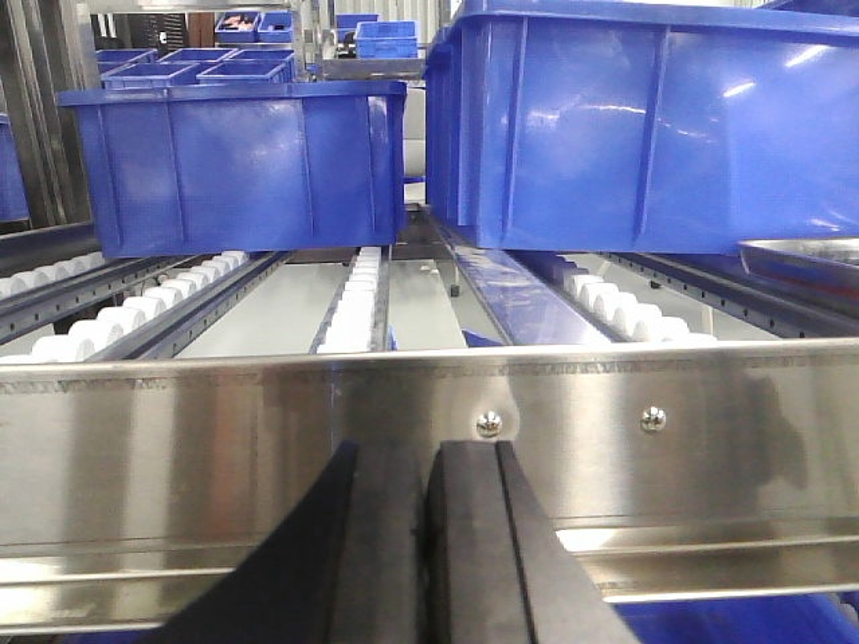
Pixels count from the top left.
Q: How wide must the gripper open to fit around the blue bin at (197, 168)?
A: about 16.4 cm
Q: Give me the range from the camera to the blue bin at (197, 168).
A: about 68.5 cm
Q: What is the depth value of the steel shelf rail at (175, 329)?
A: about 44.0 cm
